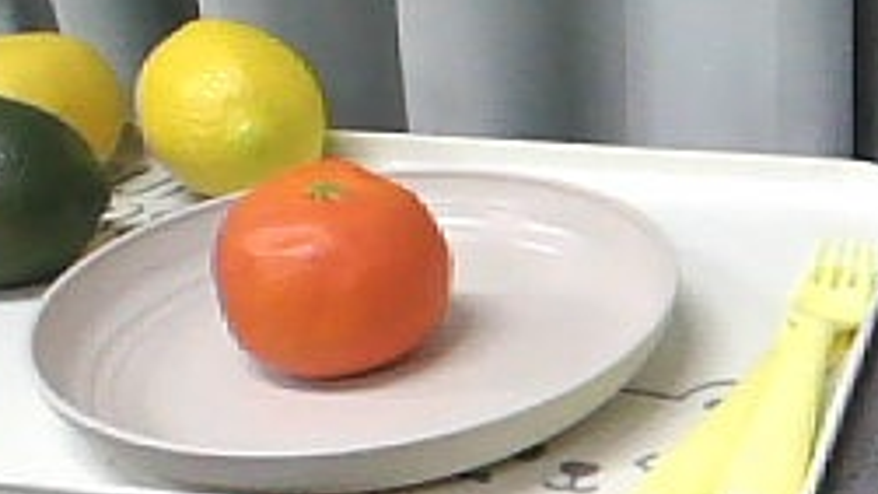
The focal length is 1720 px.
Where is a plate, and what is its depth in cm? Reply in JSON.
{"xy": [561, 299], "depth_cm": 57.7}
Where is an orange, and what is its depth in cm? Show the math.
Position in the image: (330, 264)
Edge pixels: (220, 306), (439, 233)
Span in the image = sqrt((439 - 220)^2 + (306 - 233)^2) = 231 px
Actual span ≈ 6.9 cm
Depth = focal length * actual span / span in the image = 1720 * 6.9 / 231 = 51.4 cm
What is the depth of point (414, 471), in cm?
46.6
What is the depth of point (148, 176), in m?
0.689
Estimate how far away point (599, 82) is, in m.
0.719
